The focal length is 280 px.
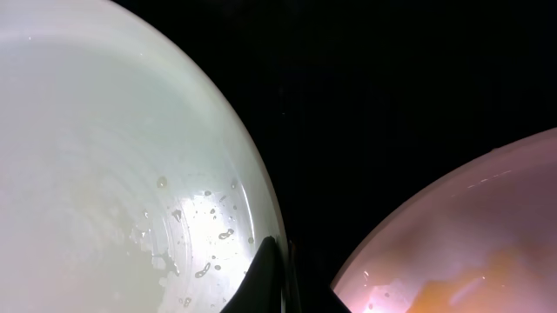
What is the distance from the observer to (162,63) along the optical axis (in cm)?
10.2

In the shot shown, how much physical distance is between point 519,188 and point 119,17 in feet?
0.47

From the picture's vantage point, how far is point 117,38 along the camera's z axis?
103 millimetres

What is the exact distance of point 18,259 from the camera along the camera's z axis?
0.411ft

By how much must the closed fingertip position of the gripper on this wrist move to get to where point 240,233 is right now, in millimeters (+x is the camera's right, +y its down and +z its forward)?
(-13, -5, 12)

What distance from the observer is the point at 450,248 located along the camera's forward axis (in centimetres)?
9.3

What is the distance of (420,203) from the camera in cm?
9.3

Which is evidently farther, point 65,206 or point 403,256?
point 65,206

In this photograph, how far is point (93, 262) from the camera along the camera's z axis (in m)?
0.12

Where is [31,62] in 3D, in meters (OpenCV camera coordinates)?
(-0.095, -0.036, 0.109)

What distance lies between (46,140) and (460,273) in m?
0.16

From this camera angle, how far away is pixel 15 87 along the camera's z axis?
0.11 metres

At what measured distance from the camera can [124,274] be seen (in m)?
0.12

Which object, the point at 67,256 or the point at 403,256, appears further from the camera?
the point at 67,256

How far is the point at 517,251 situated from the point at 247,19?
0.385 feet

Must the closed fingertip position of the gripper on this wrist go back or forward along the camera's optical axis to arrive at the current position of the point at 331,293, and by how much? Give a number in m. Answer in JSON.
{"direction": "back", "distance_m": 0.036}

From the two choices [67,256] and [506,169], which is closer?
[506,169]

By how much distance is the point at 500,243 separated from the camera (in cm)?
9.0

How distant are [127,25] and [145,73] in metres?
0.02

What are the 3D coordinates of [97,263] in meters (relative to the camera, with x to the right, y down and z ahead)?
(-0.076, 0.046, 0.119)

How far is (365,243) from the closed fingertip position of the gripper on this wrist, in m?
0.03

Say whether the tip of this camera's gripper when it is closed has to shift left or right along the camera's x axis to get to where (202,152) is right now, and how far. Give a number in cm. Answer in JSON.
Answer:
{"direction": "left", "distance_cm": 2.7}

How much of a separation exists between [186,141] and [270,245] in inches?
1.94

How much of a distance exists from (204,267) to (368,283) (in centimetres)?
6.2

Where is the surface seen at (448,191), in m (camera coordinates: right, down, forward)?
(0.056, 0.012, 0.091)
